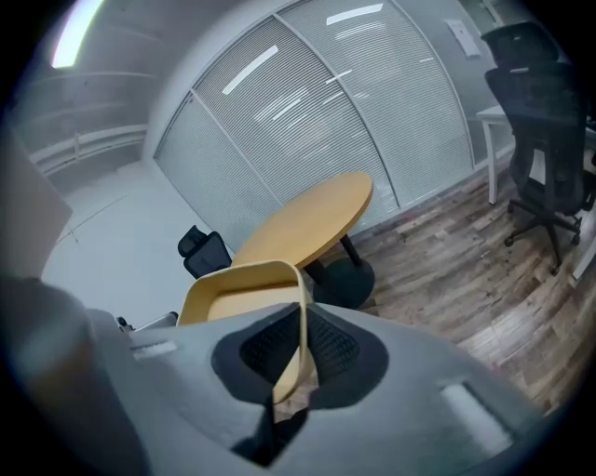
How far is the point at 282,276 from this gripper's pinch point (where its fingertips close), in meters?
0.043

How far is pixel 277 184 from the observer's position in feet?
5.040

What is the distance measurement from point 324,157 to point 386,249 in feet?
3.694

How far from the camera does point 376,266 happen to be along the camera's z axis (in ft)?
3.978

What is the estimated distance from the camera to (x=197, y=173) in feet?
5.109

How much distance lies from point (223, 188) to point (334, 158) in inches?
54.26

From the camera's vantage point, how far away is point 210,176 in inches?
61.44

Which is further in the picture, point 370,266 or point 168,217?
point 168,217

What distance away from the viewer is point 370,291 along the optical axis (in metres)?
1.040

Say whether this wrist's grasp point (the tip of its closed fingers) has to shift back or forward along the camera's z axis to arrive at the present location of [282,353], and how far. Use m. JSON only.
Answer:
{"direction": "back", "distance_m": 0.027}

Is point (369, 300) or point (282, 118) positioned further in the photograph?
point (282, 118)

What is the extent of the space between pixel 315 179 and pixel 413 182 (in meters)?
1.143

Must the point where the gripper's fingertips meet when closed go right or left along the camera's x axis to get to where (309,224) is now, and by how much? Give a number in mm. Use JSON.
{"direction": "right", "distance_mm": 57}

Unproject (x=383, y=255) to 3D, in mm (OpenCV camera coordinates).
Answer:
(821, 189, 1252)

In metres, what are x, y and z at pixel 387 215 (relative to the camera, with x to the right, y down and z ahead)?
(1.077, -0.252, 1.537)

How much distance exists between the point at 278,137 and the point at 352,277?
157.3 cm

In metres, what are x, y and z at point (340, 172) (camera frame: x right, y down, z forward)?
(0.433, -0.670, 1.377)

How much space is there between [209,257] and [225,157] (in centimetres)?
115.2

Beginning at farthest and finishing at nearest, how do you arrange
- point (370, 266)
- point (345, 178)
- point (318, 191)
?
1. point (370, 266)
2. point (318, 191)
3. point (345, 178)

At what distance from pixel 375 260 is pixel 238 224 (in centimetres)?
176.4

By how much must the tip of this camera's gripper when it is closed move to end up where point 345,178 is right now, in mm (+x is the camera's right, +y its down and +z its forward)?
(326, -451, 810)

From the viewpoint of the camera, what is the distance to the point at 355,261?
1.275m

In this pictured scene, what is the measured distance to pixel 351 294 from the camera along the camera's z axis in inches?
44.19

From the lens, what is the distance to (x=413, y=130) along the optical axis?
39.41 inches

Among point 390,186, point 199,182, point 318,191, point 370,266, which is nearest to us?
point 318,191

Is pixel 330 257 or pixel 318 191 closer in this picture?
pixel 318 191

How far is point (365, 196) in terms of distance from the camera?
543mm
